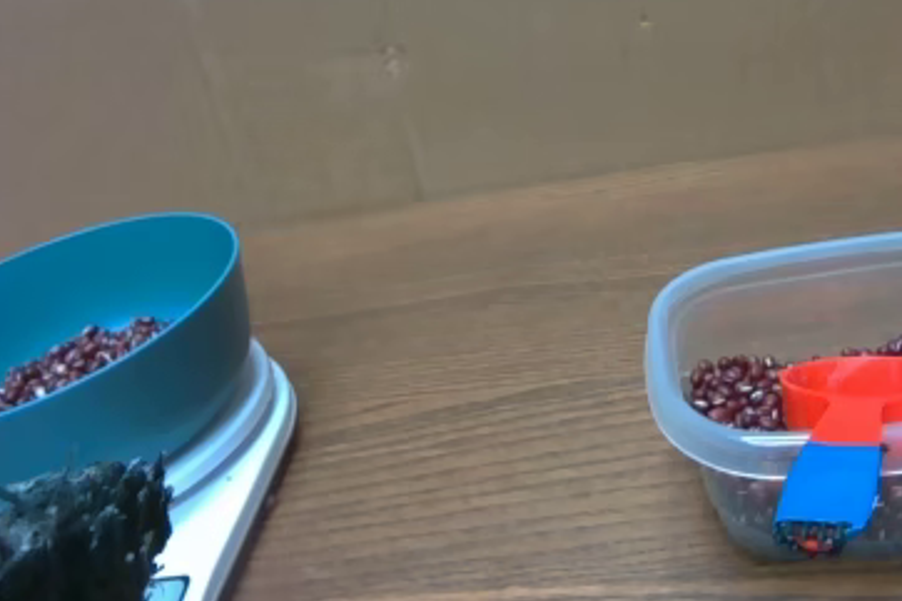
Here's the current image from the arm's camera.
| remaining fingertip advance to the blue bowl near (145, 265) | 304 mm. |
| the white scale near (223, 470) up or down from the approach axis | Down. |
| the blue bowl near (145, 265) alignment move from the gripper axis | Left by 224 mm and down by 135 mm. |
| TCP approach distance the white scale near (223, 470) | 202 mm. |
